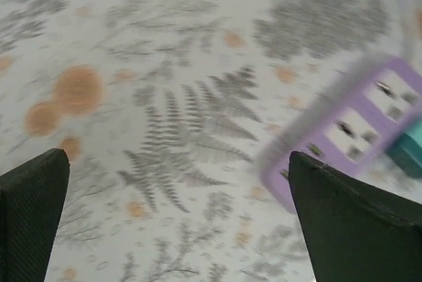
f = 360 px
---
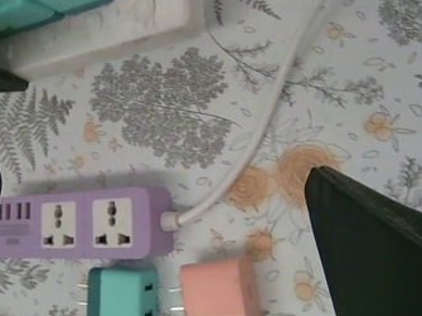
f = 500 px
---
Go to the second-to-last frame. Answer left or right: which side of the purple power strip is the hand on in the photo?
left
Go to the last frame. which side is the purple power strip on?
left
